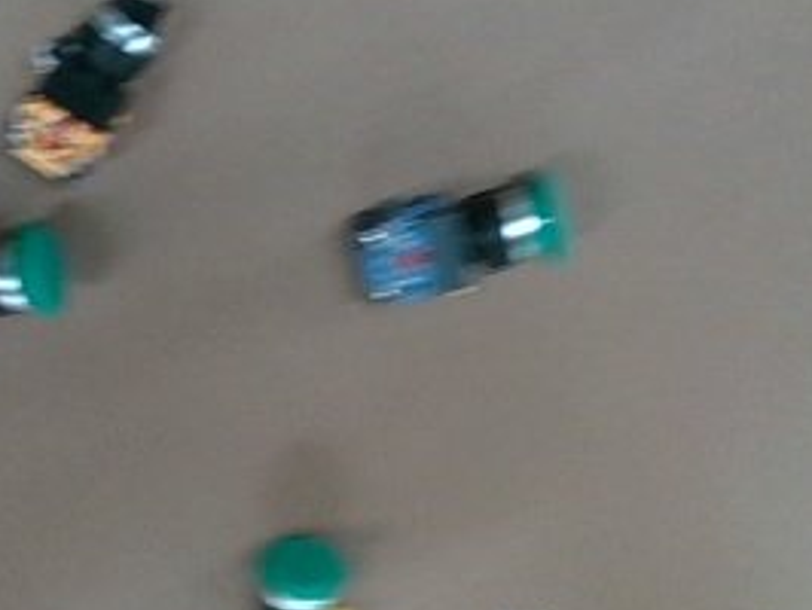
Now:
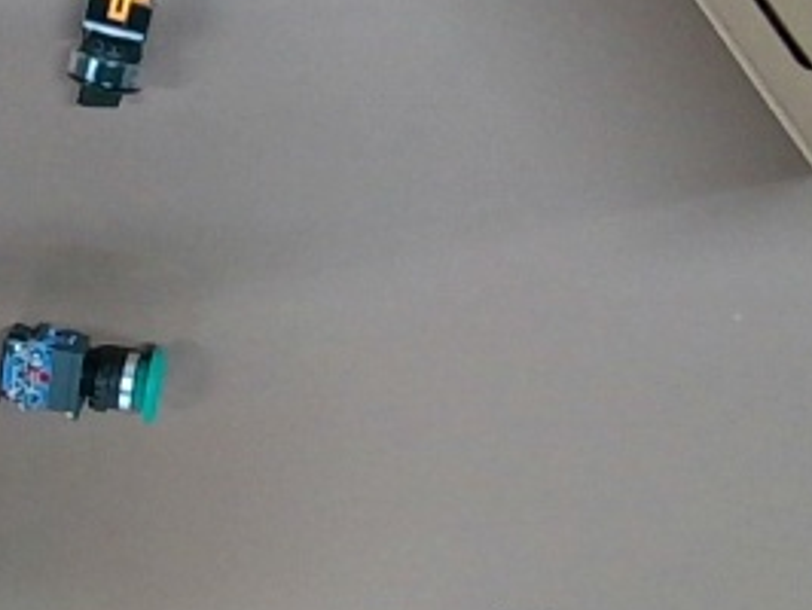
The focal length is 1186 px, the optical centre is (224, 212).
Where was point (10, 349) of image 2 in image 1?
[365, 242]
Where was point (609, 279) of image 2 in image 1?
out of view
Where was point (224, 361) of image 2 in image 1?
[617, 157]
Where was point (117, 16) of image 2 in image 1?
out of view
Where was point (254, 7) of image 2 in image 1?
out of view
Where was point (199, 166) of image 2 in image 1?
out of view
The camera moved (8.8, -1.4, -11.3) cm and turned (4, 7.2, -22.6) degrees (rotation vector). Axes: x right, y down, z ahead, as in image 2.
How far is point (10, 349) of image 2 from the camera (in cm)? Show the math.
In image 1: (365, 242)
Lens distortion: small
With the camera's turn undone = (365, 242) rotated by (-4, -7.2, 22.6) degrees = (181, 346)
Disparity in x = 181 - 10 = 171 px
Pixels from centre = 181 - 224 = -43 px
Depth = (focal length · move right - pixels from centre · move ahead) / disparity = (1186 · 8.8 - (-43) · (-11.3)) / 171 = (10436.8 - 485.9) / 171 = 9950.9 / 171 = 58.2 cm
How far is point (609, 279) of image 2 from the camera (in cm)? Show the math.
In image 1: out of view, so can't triangulate
Estimated depth ≈ 58.5 cm
